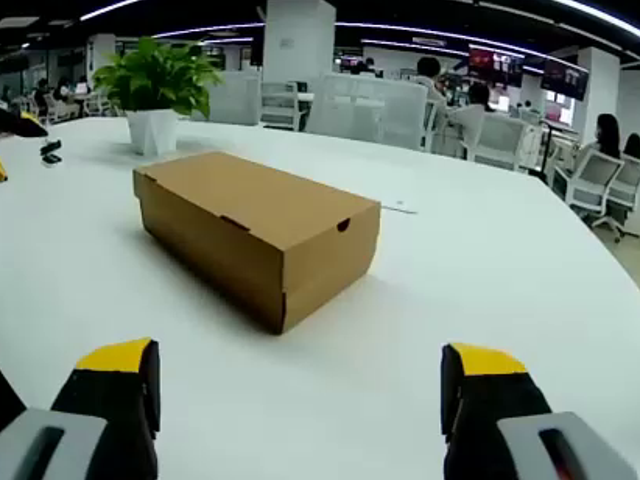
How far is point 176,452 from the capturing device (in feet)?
0.570

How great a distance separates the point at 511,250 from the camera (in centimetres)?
48.7

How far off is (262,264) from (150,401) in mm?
189

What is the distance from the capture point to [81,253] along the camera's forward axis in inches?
13.90

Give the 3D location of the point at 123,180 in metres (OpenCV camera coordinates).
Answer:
(-0.420, -0.120, 0.605)

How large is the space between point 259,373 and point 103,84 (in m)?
0.852

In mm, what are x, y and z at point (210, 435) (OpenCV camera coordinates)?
(-71, 142, 193)

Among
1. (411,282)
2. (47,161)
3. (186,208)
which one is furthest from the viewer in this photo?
(47,161)

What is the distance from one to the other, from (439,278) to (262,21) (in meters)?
5.794

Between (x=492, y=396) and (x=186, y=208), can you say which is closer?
(x=492, y=396)

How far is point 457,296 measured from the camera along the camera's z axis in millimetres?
369

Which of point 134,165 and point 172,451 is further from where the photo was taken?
point 134,165

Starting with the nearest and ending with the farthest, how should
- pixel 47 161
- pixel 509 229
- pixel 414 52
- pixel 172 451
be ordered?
pixel 172 451 → pixel 509 229 → pixel 47 161 → pixel 414 52

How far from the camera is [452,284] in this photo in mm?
394

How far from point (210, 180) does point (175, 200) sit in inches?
2.33

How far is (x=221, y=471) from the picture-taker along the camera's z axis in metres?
0.170

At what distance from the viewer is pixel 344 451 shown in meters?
0.197

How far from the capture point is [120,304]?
29.1 centimetres

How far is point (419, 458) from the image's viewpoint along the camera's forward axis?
190 millimetres

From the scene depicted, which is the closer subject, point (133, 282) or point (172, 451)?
point (172, 451)

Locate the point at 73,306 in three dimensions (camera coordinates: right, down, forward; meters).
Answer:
(-0.255, 0.080, 0.270)

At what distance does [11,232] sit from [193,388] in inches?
16.91

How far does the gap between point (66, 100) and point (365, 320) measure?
6147mm
